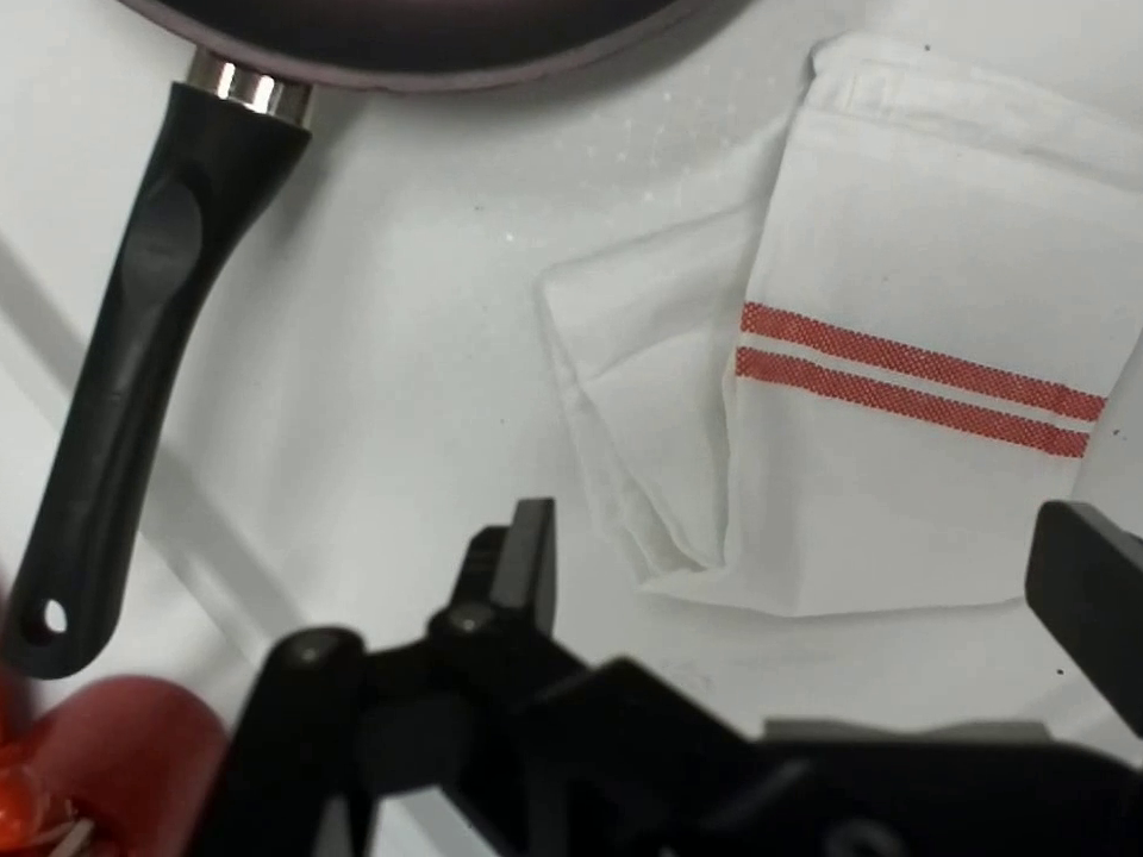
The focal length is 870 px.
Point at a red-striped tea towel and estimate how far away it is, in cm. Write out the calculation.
Location: (960, 275)
Edges: (882, 608), (998, 153)
Span in pixels = sqrt((998 - 882)**2 + (608 - 153)**2) = 470 px
Actual span ~ 16.6 cm
Depth = focal length * actual span / span in pixels = 870 * 16.6 / 470 = 30.7 cm
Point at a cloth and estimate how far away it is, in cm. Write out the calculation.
Location: (748, 492)
Edges: (703, 600), (959, 64)
Span in pixels = sqrt((959 - 703)**2 + (600 - 64)**2) = 594 px
Actual span ~ 20.6 cm
Depth = focal length * actual span / span in pixels = 870 * 20.6 / 594 = 30.2 cm
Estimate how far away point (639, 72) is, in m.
0.314
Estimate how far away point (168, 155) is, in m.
0.264
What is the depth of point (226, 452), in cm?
33.8
